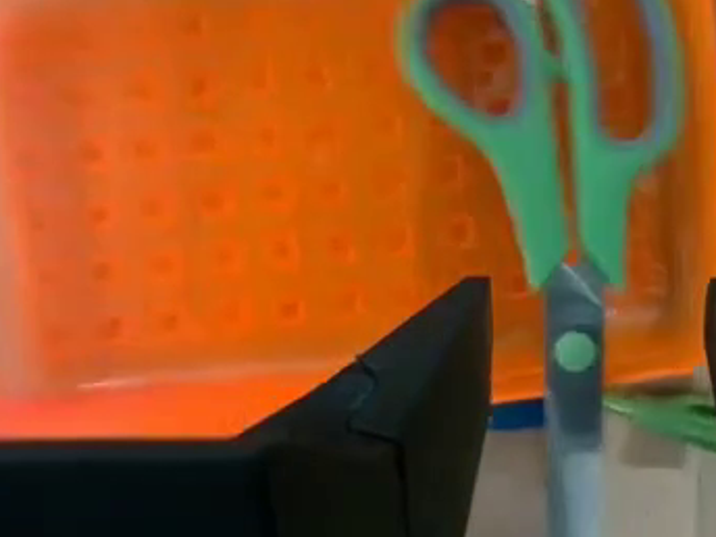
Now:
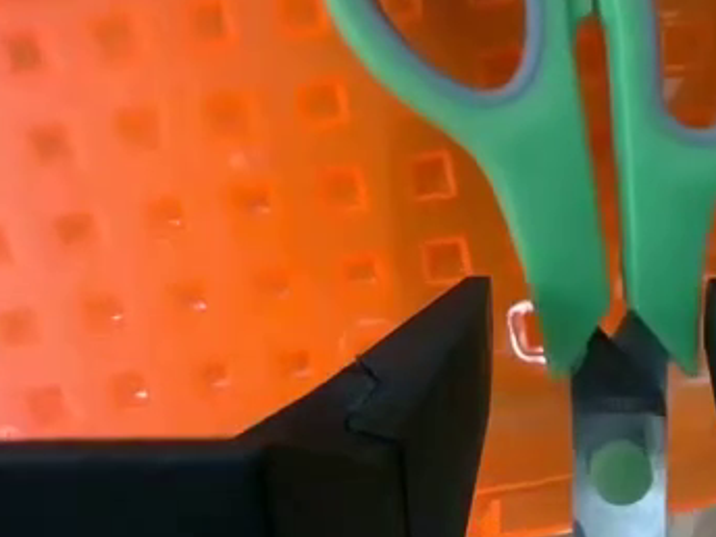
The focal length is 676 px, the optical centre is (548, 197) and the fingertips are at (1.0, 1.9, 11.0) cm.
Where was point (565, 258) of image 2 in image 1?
[538, 214]
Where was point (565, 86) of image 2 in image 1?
[542, 114]
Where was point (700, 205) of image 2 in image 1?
[623, 186]
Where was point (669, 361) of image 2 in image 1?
[599, 286]
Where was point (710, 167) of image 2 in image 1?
[630, 162]
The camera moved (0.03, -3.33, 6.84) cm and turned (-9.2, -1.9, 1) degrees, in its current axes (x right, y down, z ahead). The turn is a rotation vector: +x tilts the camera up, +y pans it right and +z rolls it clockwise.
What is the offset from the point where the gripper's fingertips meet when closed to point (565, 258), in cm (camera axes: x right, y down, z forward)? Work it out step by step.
Same point in image 1: (538, 214)
Lens distortion: small
With the camera's turn undone = (538, 214) rotated by (9.2, 1.9, -1) degrees = (560, 105)
Shift in y = 105 − 258 = -153 px
Pixels from centre = 105 − 197 = -92 px
Depth = (focal length × move down − pixels from centre × move ahead) / shift = (676 × (-3.33) − (-92) × 6.84) / (-153) = (-2251.08 − (-629.28)) / (-153) = -1621.8 / (-153) = 10.6 cm
Right of the camera = (x − centre x) × depth / focal length = (565 − 548) × 10.6 / 676 = 0.3 cm
Down from the camera = (y − centre y) × depth / focal length = (258 − 197) × 10.6 / 676 = 1.0 cm
Offset = (right, down, depth) − fingertips = (0.3, 1.0, 10.6) − (1.0, 1.9, 11.0) = (-0.7, -0.9, -0.4) cm
If I closed now, would that point be between the fingertips? maybe
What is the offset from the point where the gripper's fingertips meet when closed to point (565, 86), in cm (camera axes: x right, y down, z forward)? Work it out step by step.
Same point in image 1: (542, 114)
Lens distortion: small
With the camera's turn undone = (542, 114) rotated by (9.2, 1.9, -1) degrees = (562, 0)
Shift in y = 0 − 86 = -86 px
Pixels from centre = 0 − 197 = -197 px
Depth = (focal length × move down − pixels from centre × move ahead) / shift = (676 × (-3.33) − (-197) × 6.84) / (-86) = (-2251.08 − (-1347.48)) / (-86) = -903.6 / (-86) = 10.5 cm
Right of the camera = (x − centre x) × depth / focal length = (565 − 548) × 10.5 / 676 = 0.3 cm
Down from the camera = (y − centre y) × depth / focal length = (86 − 197) × 10.5 / 676 = -1.7 cm
Offset = (right, down, depth) − fingertips = (0.3, -1.7, 10.5) − (1.0, 1.9, 11.0) = (-0.7, -3.6, -0.5) cm
If I closed now, would that point be between the fingertips? no
